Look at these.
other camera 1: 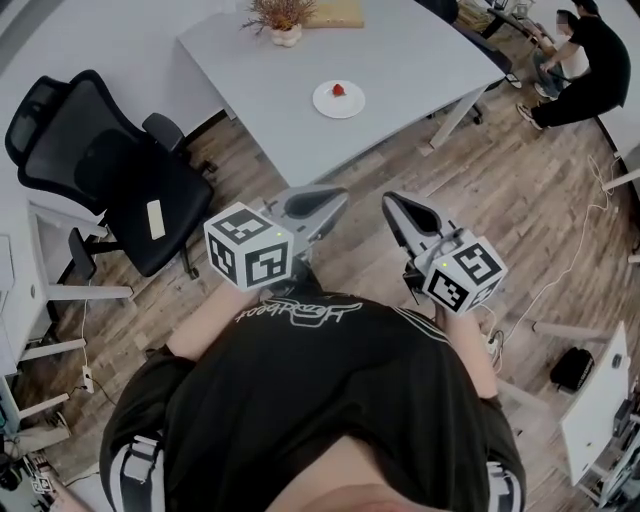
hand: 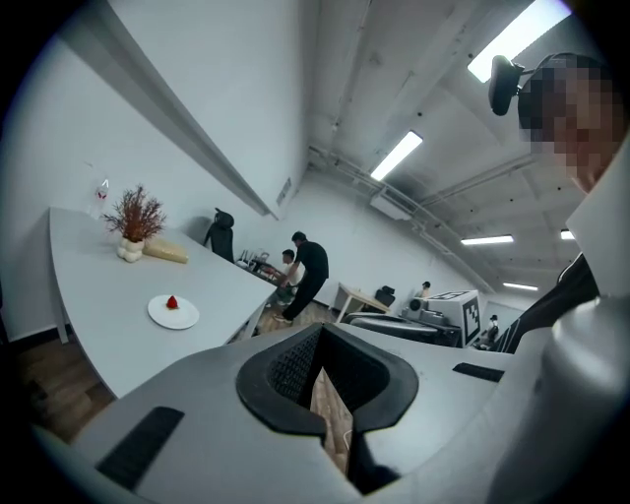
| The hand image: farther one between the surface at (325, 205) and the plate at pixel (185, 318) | surface at (325, 205) |
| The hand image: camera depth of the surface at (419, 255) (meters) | 3.78 |
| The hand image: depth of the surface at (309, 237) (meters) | 3.58 |
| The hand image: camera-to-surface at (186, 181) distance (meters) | 0.88 |
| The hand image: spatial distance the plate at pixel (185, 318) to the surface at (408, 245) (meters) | 4.49 |
